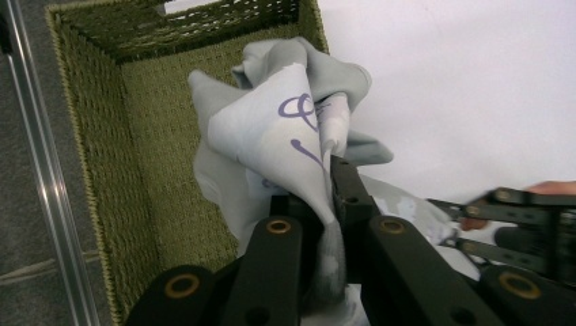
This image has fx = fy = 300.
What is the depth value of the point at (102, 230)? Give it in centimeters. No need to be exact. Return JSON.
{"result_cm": 28}
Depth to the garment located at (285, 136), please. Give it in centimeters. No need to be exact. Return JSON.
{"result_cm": 9}
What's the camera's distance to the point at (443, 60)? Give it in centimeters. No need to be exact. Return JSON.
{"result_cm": 41}
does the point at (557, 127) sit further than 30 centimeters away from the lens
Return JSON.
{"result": true}
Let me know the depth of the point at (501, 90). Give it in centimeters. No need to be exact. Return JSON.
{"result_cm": 41}
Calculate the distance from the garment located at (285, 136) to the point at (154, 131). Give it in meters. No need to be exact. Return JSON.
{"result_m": 0.35}
